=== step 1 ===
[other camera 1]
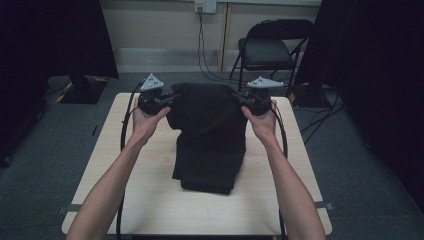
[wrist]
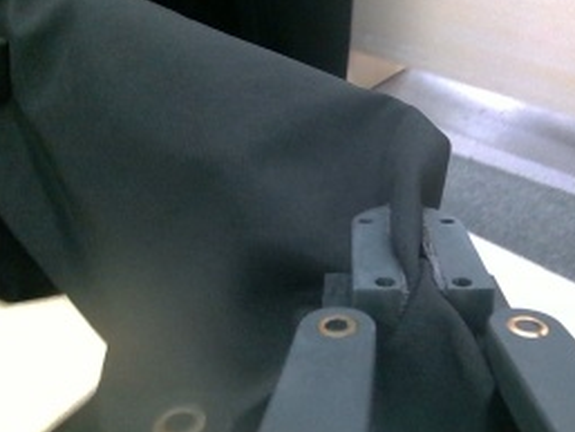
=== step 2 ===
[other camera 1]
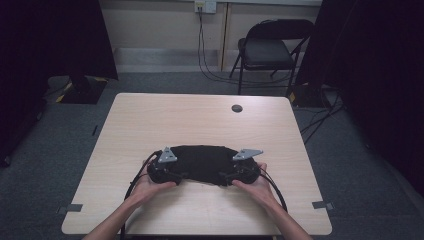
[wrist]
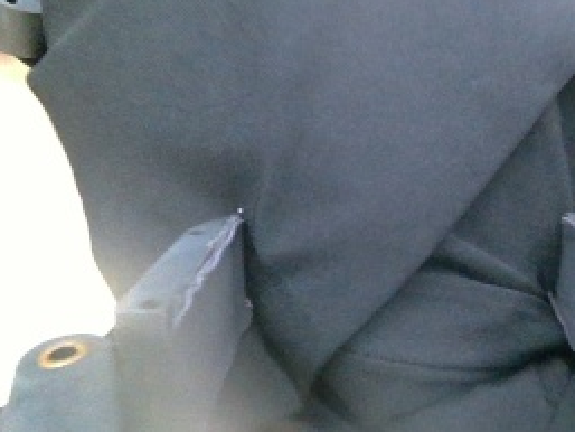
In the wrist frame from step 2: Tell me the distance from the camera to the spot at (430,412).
92 millimeters
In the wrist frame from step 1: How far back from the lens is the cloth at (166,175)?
163 millimeters
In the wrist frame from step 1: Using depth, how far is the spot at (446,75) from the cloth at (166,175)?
1510 millimeters
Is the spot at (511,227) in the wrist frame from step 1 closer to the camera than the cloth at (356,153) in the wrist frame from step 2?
no
